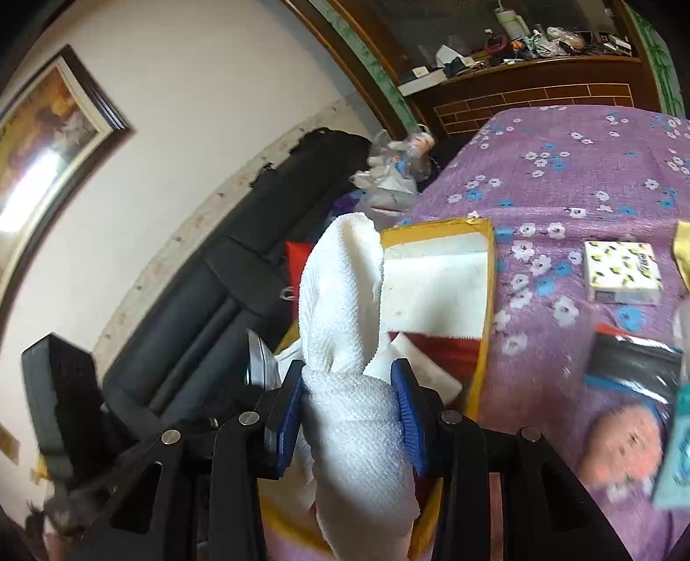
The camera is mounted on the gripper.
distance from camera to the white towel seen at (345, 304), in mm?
118 mm
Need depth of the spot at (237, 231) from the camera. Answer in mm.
1082 mm
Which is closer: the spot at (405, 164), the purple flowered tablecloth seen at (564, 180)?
the purple flowered tablecloth seen at (564, 180)
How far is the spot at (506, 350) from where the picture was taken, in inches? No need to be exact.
7 in
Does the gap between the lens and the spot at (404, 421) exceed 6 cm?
yes
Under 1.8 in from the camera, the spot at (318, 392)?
no
